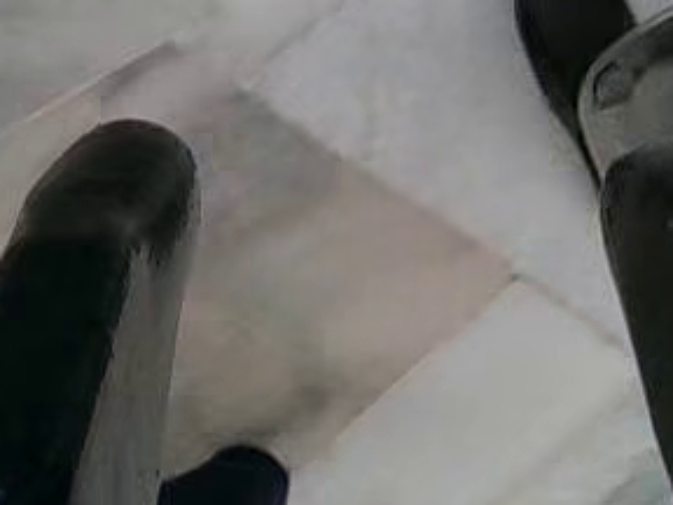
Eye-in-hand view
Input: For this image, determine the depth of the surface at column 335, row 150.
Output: Approximately 66.0 centimetres.
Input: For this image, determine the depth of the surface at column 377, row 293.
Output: Approximately 68.7 centimetres.
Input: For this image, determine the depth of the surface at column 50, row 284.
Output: Approximately 6.8 centimetres.
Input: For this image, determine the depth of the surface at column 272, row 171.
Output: Approximately 67.2 centimetres.
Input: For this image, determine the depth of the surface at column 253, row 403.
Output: Approximately 73.3 centimetres.
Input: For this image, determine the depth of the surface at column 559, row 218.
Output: Approximately 64.8 centimetres.
